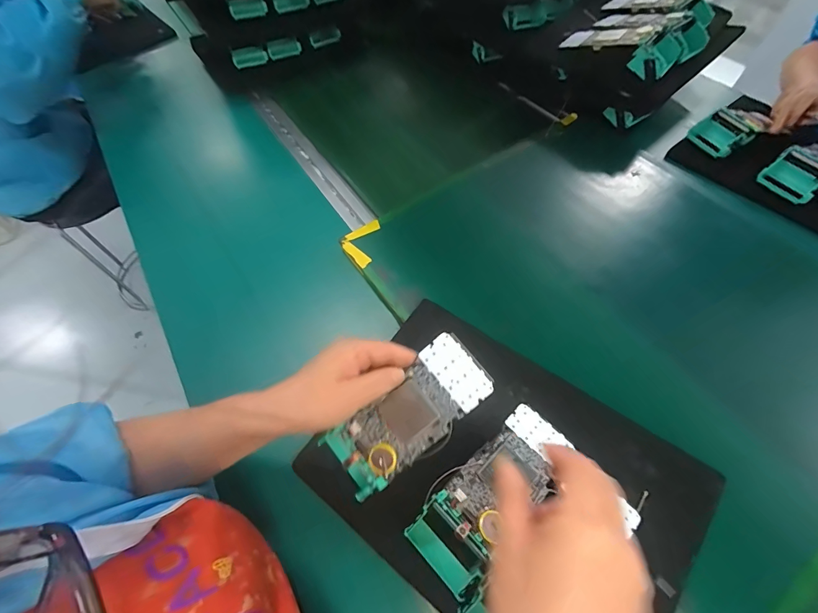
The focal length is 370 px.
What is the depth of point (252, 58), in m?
0.771
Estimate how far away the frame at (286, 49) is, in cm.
79.1
